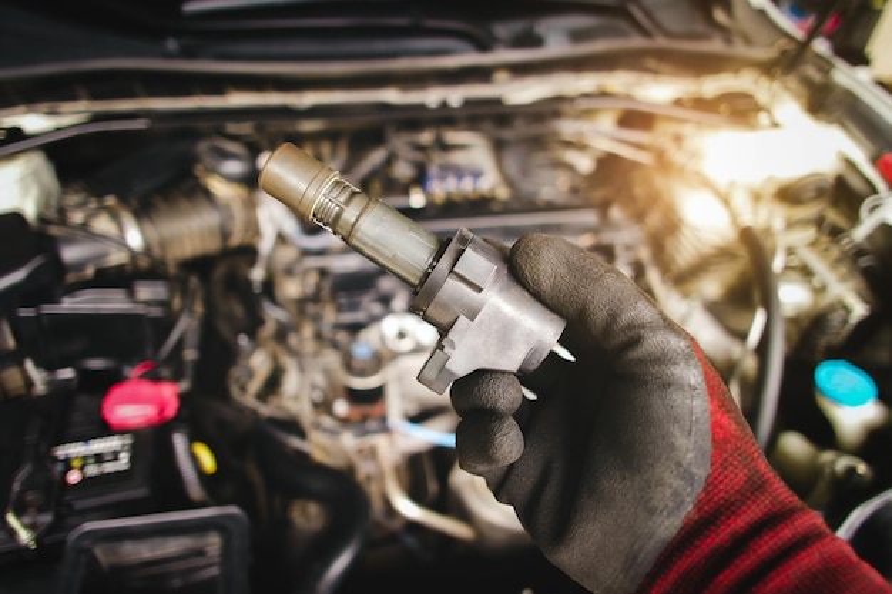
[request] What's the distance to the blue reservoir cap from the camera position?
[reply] around 571 mm
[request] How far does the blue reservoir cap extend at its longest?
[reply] around 60 mm
